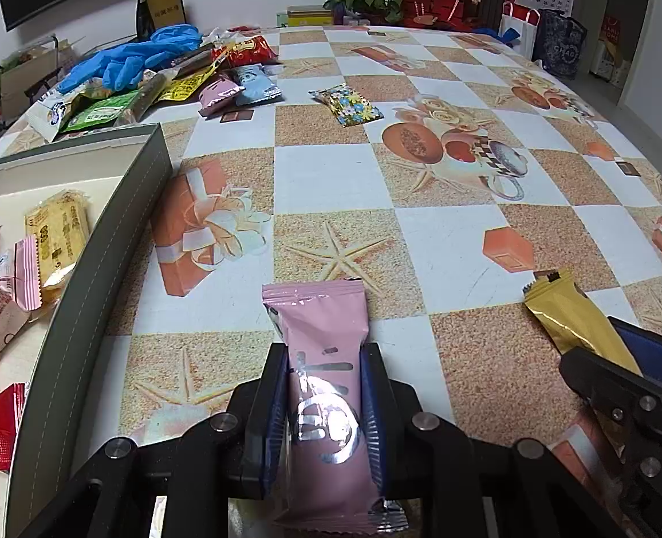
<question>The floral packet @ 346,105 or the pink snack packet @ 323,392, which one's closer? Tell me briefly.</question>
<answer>Looks like the pink snack packet.</answer>
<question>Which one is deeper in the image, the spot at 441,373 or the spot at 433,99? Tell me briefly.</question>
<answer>Farther: the spot at 433,99</answer>
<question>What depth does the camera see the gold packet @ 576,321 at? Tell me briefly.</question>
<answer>The gold packet @ 576,321 sits about 11.8 cm away.</answer>
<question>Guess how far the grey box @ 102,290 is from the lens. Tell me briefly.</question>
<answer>About 12.8 cm from the camera.</answer>
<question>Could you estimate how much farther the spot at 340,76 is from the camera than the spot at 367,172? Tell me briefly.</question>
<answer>Roughly 9.9 cm farther from the camera.</answer>
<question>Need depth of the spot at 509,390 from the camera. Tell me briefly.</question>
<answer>That's 11.8 cm.</answer>
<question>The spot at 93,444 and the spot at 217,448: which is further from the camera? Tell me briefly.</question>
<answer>The spot at 93,444 is further.</answer>
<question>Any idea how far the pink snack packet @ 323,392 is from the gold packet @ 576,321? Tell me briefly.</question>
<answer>Straight line: 10.6 cm.</answer>
